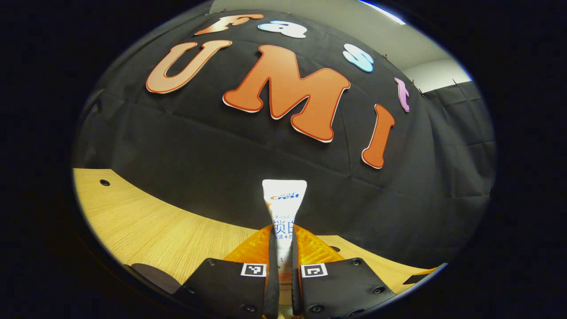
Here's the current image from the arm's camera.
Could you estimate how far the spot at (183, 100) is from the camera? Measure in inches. 13 inches.
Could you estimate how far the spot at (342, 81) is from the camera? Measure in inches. 18 inches.
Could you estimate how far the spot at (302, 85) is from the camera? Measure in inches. 17 inches.
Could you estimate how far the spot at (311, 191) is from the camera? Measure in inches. 19 inches.
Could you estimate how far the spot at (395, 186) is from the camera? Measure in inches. 25 inches.
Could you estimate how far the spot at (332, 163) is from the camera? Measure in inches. 19 inches.
